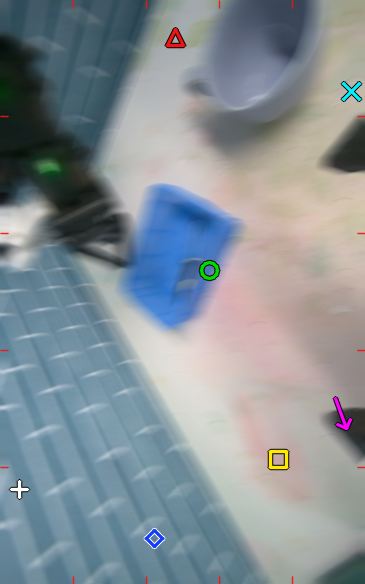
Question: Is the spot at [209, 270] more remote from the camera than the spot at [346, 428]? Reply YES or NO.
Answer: YES

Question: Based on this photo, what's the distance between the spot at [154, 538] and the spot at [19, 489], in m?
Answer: Somewhere around 0.218 meters.

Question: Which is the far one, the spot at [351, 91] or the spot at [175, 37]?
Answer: The more distant is the spot at [175, 37].

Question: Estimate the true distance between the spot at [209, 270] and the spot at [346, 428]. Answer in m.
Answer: Best guess: 0.297 meters.

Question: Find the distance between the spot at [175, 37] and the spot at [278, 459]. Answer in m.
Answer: Around 0.681 meters, point to point.

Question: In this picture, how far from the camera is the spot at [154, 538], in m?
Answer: 0.401 meters from the camera.

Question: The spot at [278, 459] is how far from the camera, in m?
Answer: It's 0.353 meters away.

